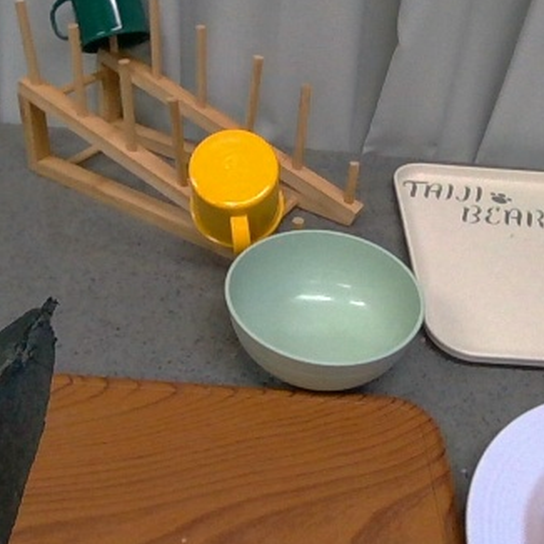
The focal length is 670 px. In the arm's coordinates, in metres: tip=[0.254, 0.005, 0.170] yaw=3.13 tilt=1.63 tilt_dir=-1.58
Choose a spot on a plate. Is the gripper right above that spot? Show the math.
Plate: at (531, 504)
Spot straight below the gripper: below the image
Error right in the image ≈ 0.148 m
Error up in the image ≈ 0.176 m
Image right, in the arm's axes = (cos(yaw), sin(yaw)) = (cos(3.13), sin(3.13)) = (-1.000, 0.012)
Image up, in the arm's axes = (-sin(yaw), cos(yaw)) = (-0.012, -1.000)
Move = error right * image right + error up * image up = 0.148 * (-1.000, 0.012) + 0.176 * (-0.012, -1.000) = (-0.150, -0.174) m
Goal = tip + move = (0.254, 0.005) + (-0.150, -0.174) = (0.104, -0.169) m
Distance to move = sqrt((-0.150)^2 + (-0.174)^2) = 0.230 m
Lined up (within 0.02 m)? 0.230 >= 0.02, so no
